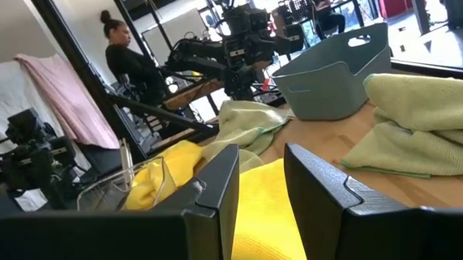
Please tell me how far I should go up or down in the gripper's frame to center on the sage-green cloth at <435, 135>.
down 7.9 cm
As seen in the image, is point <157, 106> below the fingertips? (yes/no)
no
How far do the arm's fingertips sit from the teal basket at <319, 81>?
43.1 cm
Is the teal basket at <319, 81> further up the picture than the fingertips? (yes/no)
yes
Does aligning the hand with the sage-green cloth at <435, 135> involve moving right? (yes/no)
yes
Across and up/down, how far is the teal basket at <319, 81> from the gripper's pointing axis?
right 13.5 cm / down 6.6 cm
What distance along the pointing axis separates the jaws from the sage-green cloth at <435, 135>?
18.7 cm
